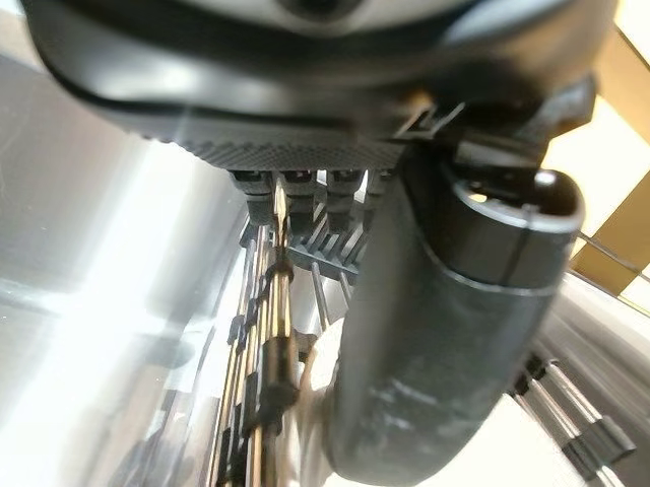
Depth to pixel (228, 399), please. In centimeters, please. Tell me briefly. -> The range from the camera to pixel (228, 399) is 10 centimeters.
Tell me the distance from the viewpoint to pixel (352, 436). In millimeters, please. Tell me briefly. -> The depth of pixel (352, 436) is 75 millimeters.
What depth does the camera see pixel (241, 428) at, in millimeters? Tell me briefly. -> The range from the camera to pixel (241, 428) is 90 millimeters.
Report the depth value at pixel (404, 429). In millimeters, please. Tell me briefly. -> The distance from the camera to pixel (404, 429) is 68 millimeters.
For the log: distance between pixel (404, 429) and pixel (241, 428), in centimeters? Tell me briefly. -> The segment joining pixel (404, 429) and pixel (241, 428) has a length of 5 centimeters.
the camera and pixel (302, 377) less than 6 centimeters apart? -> No.
